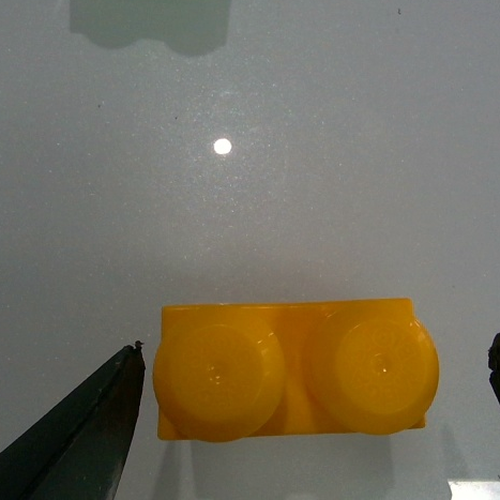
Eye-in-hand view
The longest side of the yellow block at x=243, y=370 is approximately 0.057 m.
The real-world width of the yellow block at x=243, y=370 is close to 0.028 m.
